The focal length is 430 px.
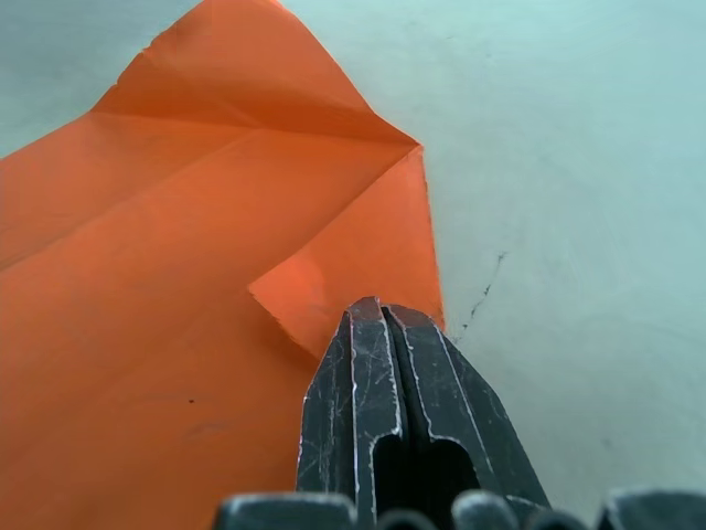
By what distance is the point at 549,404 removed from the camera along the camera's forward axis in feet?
0.333

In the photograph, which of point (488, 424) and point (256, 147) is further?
point (256, 147)

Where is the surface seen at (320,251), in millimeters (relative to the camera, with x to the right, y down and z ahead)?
(-9, -3, 116)

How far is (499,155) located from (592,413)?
84 mm

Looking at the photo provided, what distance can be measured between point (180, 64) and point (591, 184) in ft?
0.480

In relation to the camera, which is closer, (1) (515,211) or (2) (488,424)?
(2) (488,424)

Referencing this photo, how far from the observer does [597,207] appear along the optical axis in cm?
13.3

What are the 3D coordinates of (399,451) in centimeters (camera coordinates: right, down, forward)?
(0.6, 2.6, 5.9)

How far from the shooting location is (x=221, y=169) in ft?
0.467

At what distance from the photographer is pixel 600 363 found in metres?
0.107

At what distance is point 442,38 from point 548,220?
98mm

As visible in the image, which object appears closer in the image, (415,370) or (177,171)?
(415,370)

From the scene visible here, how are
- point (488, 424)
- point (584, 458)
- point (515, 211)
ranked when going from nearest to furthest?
point (488, 424) → point (584, 458) → point (515, 211)

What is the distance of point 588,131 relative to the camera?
0.491 feet

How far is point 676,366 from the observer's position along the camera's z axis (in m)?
0.106

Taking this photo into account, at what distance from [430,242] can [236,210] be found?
5.9cm

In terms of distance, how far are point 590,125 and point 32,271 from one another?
186 mm

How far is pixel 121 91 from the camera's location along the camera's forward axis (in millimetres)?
157

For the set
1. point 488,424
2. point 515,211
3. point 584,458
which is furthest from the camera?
point 515,211

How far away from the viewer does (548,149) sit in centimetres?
14.6

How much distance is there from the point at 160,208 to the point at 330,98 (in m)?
0.066

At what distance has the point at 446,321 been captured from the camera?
11.4 centimetres

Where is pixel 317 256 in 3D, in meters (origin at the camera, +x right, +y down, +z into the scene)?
(-0.010, -0.001, 0.114)
